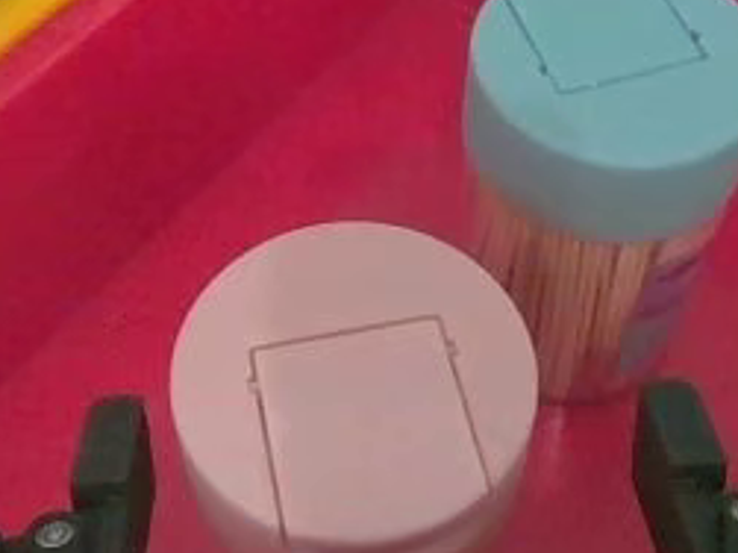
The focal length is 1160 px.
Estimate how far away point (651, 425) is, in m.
0.144
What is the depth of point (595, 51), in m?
0.190
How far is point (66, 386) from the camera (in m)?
0.242
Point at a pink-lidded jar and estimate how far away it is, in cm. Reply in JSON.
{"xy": [354, 383], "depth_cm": 14.6}
